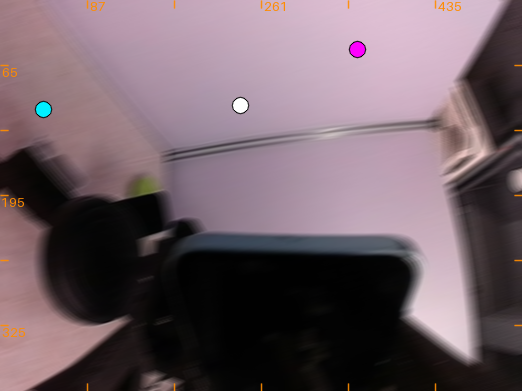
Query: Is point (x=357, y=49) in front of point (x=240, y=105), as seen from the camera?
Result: Yes
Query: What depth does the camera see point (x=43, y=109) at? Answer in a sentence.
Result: Point (x=43, y=109) is at a depth of 34.7 cm.
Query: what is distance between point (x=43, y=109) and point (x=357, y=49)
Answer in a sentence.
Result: The distance separating point (x=43, y=109) and point (x=357, y=49) is roughly 63.9 cm.
